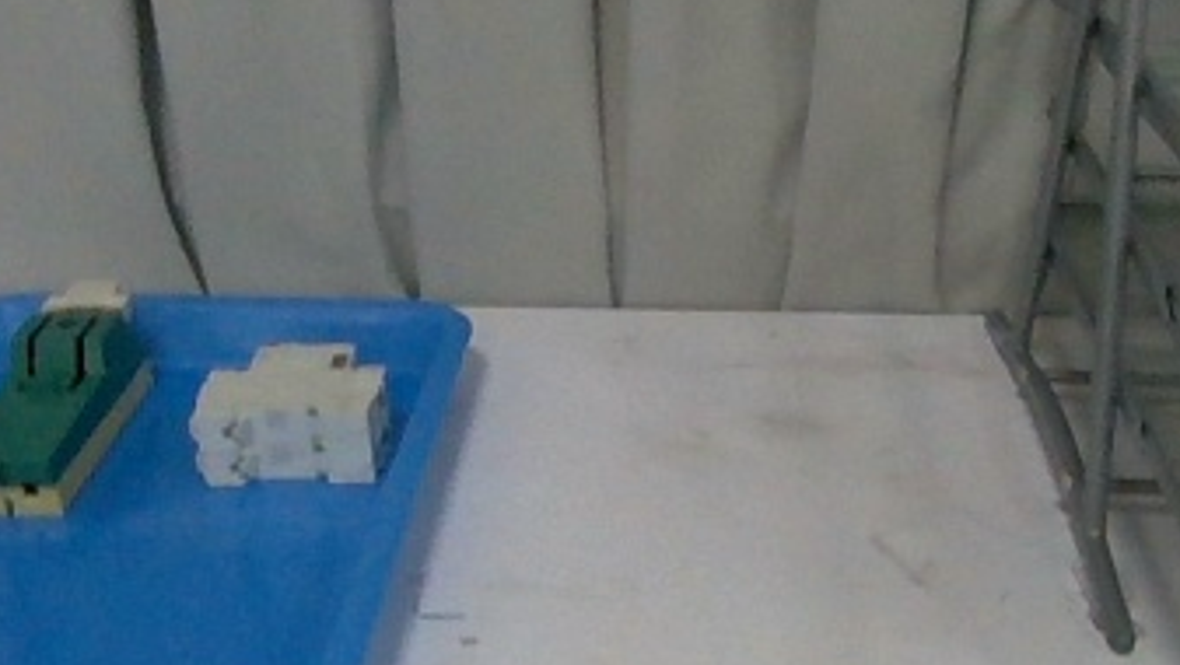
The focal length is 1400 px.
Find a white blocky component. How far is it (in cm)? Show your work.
Pixel: (302, 411)
Endpoints: (190, 416), (383, 412)
Size in pixels = √((383 - 190)² + (416 - 412)²) = 193 px
Actual size ≈ 8.3 cm
Depth = focal length × actual size / size in pixels = 1400 × 8.3 / 193 = 60.2 cm
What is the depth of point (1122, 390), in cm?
59.8
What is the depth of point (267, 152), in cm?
71.7
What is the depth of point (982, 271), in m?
0.756
